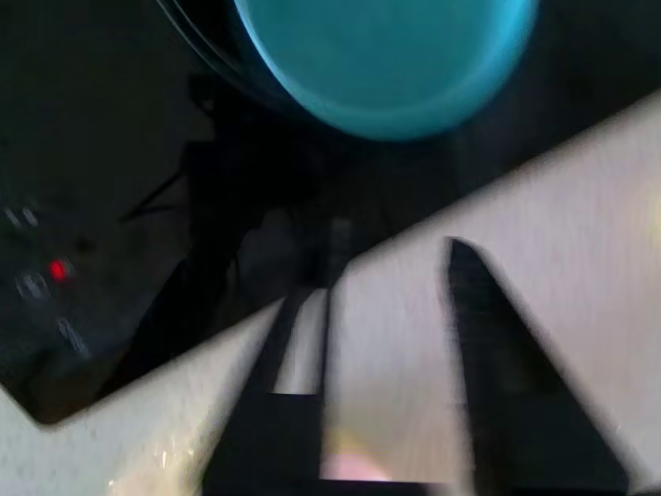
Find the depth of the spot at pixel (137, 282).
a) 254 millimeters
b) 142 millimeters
a) 254 millimeters
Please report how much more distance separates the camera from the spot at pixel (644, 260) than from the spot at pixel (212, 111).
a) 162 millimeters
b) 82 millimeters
b) 82 millimeters
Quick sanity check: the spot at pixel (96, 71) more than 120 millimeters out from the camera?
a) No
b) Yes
b) Yes
